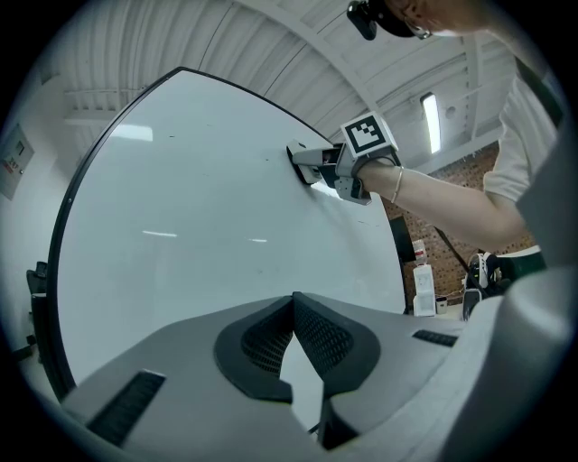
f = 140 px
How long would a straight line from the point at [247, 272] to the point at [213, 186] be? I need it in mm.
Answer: 122
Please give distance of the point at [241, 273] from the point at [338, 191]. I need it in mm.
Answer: 216
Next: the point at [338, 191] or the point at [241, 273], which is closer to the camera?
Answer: point at [241, 273]
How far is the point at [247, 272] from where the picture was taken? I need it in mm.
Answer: 162
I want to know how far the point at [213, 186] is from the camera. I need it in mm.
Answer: 165
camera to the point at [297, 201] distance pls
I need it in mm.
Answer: 257
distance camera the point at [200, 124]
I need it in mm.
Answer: 173
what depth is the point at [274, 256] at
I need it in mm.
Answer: 192
